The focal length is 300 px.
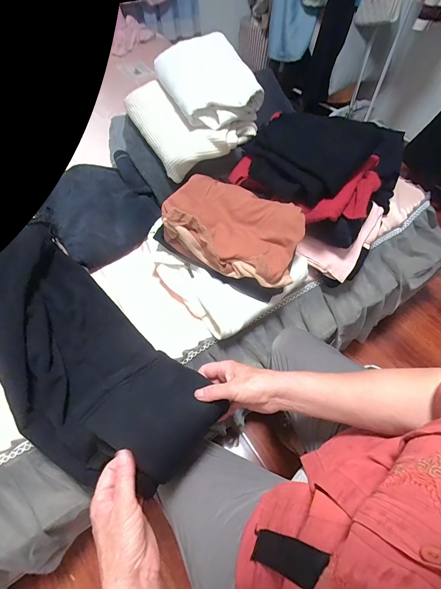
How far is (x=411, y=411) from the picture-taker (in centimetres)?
34.6

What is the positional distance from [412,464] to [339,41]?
7.051 ft

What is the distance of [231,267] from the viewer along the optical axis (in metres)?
0.61

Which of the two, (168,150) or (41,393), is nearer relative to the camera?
(41,393)

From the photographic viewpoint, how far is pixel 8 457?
51.2cm

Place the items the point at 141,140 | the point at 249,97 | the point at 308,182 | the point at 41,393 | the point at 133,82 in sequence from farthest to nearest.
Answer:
1. the point at 133,82
2. the point at 141,140
3. the point at 249,97
4. the point at 308,182
5. the point at 41,393

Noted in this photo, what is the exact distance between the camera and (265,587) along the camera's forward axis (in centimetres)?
32.6

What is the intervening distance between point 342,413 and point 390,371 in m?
0.08

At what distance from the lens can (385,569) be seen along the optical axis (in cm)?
19.5

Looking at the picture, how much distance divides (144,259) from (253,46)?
212.9 cm

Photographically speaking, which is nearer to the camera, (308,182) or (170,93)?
(308,182)

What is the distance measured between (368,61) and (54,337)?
2.10 meters

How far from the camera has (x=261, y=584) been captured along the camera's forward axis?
332 mm

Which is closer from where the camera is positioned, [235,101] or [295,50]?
[235,101]

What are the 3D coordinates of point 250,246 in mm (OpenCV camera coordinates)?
(61, -98, 619)

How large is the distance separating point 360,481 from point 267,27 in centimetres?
246.5

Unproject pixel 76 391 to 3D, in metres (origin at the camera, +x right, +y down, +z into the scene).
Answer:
(-0.246, 0.166, 0.517)

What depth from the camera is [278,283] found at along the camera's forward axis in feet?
1.96

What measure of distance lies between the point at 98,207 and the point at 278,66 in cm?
181.5

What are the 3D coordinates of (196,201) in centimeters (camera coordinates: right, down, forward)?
(-5.2, -19.8, 64.7)

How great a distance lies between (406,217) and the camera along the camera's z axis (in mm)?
878

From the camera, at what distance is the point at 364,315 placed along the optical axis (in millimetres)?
818

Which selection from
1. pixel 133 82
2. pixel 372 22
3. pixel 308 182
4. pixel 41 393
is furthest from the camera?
pixel 372 22
